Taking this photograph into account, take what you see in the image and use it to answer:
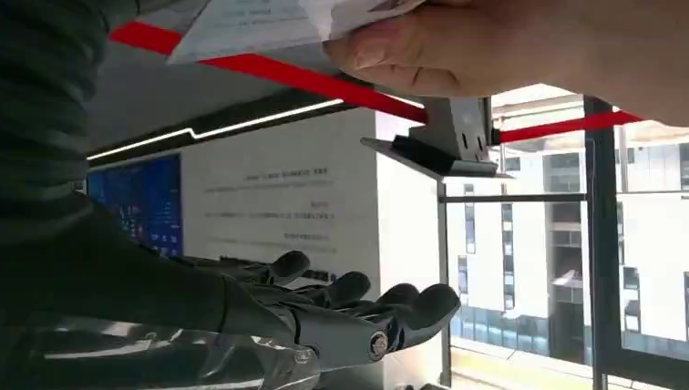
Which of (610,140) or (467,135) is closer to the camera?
(467,135)

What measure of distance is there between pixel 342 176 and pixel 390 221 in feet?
1.781

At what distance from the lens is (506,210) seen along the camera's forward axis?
3378 mm

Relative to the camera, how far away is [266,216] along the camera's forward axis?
3.763 metres

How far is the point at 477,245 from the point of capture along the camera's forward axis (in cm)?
352.8

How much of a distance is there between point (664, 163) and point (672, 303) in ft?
3.210

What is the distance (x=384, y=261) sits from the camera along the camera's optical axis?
9.900 ft

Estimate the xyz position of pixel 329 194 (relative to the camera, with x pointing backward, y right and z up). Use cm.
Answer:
(-331.3, -12.5, 0.4)

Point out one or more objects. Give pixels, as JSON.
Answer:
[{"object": "card", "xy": [313, 2]}]

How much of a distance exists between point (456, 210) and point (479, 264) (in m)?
0.529

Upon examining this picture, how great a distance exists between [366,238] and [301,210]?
0.726m

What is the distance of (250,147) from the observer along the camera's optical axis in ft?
12.942

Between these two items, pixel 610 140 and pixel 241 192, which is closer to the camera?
pixel 610 140

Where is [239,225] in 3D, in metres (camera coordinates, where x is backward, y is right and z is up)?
(-3.993, -1.057, -0.307)

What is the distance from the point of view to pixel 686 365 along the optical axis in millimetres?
2593

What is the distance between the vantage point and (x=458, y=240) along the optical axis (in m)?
3.634

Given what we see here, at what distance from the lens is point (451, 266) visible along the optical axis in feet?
12.038

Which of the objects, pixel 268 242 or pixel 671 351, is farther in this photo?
pixel 268 242
